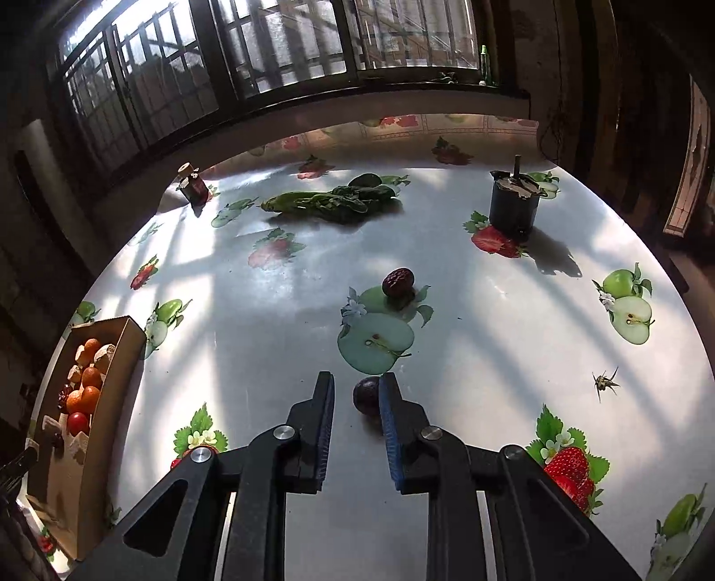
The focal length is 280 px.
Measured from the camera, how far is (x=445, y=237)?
287 millimetres

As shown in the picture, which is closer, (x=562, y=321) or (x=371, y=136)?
(x=562, y=321)

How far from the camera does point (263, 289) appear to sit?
279mm

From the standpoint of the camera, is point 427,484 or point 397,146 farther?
point 397,146

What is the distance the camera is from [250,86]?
927 millimetres

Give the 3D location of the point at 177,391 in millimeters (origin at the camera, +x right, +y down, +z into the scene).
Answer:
(-166, 78, 211)

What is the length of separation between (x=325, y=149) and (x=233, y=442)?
1.748 ft

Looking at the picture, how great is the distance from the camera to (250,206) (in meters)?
0.430

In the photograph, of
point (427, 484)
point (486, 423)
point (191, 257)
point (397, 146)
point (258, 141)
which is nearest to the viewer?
point (427, 484)

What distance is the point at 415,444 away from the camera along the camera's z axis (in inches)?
2.84

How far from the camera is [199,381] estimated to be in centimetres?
21.5

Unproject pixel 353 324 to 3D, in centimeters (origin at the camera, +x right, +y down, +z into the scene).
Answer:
(0.0, 1.3, 23.0)

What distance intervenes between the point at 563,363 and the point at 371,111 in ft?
3.745

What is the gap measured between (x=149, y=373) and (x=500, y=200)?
1.404 feet

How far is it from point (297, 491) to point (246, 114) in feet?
4.395

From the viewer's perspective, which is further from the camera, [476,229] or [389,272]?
[476,229]

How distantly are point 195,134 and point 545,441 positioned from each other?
1559 millimetres

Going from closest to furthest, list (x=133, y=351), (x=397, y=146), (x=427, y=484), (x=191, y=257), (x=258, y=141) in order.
(x=427, y=484), (x=133, y=351), (x=191, y=257), (x=397, y=146), (x=258, y=141)

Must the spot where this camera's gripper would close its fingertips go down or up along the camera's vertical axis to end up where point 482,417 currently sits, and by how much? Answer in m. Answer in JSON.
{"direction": "down", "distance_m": 0.037}

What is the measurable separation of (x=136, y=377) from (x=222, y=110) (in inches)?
54.34

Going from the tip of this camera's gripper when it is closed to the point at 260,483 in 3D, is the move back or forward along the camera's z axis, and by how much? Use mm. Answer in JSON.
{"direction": "back", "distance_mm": 76}

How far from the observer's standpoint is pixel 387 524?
0.415 feet

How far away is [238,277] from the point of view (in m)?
0.300

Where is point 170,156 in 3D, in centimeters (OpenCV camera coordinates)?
(-96.6, -80.1, 104.0)

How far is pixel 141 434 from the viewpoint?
7.22 inches

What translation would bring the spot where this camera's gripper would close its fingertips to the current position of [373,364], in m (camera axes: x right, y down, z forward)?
(0.014, 0.005, 0.073)

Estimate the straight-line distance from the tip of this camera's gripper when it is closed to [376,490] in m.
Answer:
0.079
